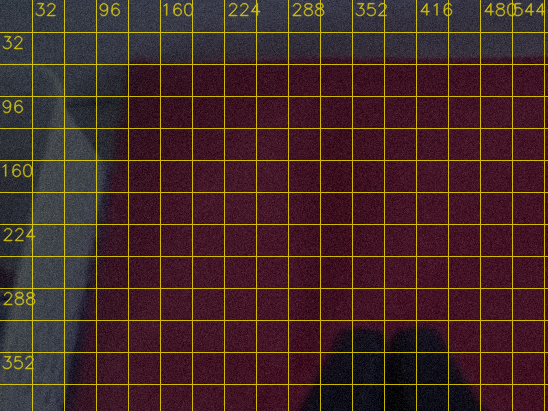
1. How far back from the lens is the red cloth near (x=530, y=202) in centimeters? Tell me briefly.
About 31.6 cm.
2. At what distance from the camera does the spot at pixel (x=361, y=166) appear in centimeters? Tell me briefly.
33.6 cm from the camera.
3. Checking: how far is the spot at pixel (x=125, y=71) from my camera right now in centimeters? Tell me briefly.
39.2 cm.
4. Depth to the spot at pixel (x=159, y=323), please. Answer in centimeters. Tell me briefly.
Somewhere near 33.6 cm.
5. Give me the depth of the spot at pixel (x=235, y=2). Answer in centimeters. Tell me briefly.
Maybe 34.3 cm.
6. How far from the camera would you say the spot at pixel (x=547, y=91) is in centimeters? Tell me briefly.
It's 31.6 cm away.
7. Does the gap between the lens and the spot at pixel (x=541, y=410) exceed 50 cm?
no
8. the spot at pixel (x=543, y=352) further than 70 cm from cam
no
